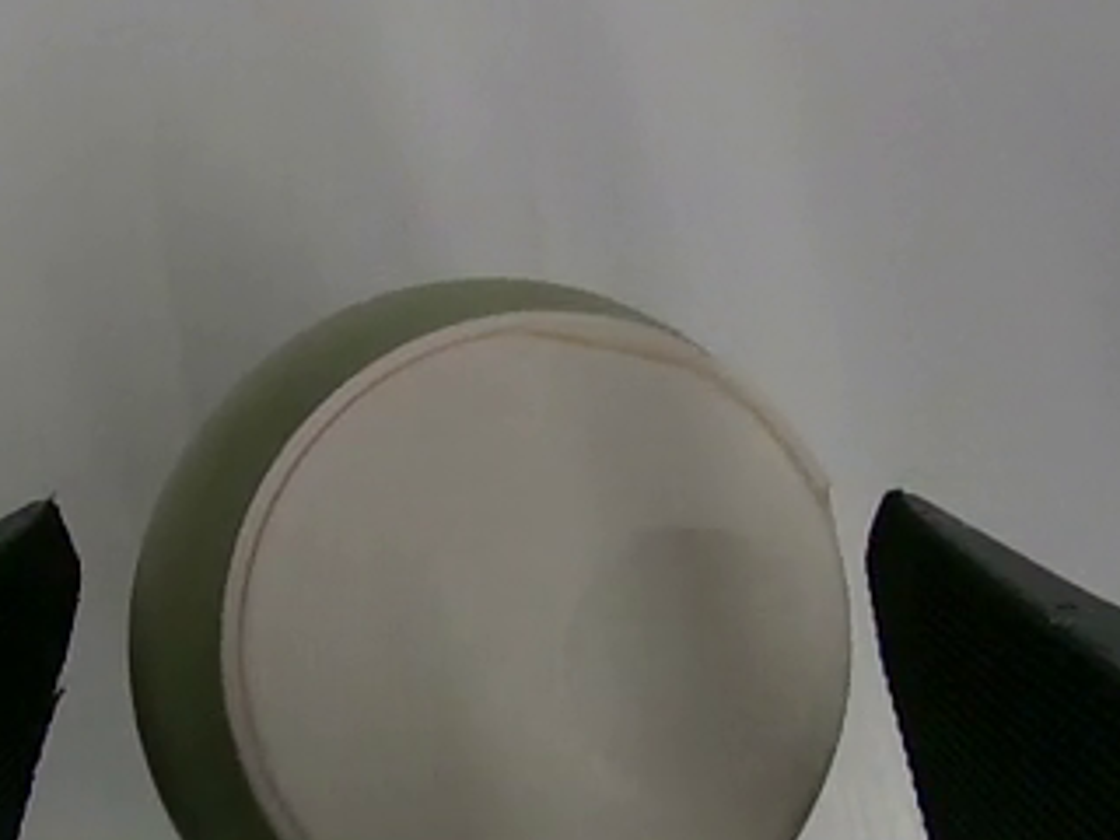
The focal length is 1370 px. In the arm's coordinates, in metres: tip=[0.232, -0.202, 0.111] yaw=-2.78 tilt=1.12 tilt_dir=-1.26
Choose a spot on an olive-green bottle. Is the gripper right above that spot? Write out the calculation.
Olive-green bottle: pixel (491, 694)
Spot straight below the gripper: (467, 533)
Error right in the image ≈ -0.003 m
Error up in the image ≈ -0.017 m
Image right, in the arm's axes = (cos(yaw), sin(yaw)) = (cos(-2.78), sin(-2.78)) = (-0.935, -0.354)
Image up, in the arm's axes = (-sin(yaw), cos(yaw)) = (0.354, -0.935)
Move = error right × image right + error up × image up = -0.003 × (-0.935, -0.354) + (-0.017) × (0.354, -0.935) = (-0.003, 0.017) m
Target = tip + move = (0.232, -0.202) + (-0.003, 0.017) = (0.229, -0.185) m
Length of the move = √((-0.003)² + 0.017²) = 0.017 m
Lined up (within 0.02 m)? 0.017 < 0.02, so yes
